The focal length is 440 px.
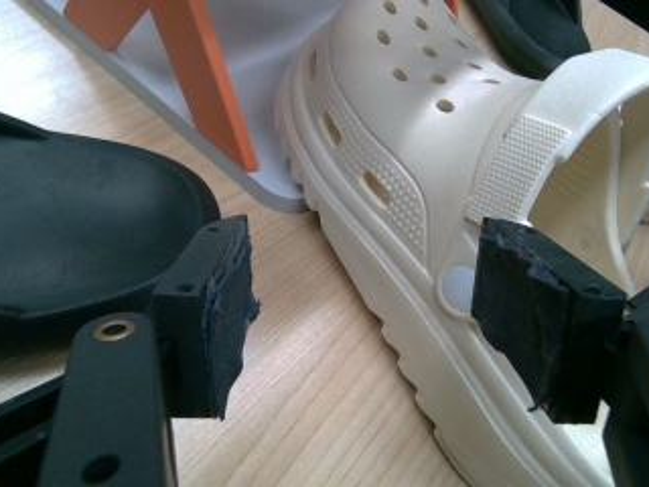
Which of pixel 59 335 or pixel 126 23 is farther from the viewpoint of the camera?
pixel 126 23

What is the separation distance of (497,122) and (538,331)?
0.108 meters

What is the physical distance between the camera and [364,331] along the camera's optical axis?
199 mm

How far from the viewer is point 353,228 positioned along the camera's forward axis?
7.44 inches

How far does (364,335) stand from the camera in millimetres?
198

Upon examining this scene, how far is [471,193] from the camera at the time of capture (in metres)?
0.157

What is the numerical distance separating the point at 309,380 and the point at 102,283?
8.7 centimetres

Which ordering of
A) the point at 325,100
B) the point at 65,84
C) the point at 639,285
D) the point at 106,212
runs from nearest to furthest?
the point at 106,212 → the point at 325,100 → the point at 65,84 → the point at 639,285

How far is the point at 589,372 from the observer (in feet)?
0.243

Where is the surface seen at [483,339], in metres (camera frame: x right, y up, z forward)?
(0.055, -0.033, 0.152)

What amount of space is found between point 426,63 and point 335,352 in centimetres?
13.4

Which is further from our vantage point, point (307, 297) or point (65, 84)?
point (65, 84)

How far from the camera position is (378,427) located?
178mm

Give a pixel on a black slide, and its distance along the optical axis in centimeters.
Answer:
(21, 222), 15.8 centimeters

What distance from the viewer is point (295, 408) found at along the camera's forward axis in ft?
0.566

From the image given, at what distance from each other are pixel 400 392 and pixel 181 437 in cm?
9.0

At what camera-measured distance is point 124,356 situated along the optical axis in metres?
0.064

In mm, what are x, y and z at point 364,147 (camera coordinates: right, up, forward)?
(16, 40, 185)
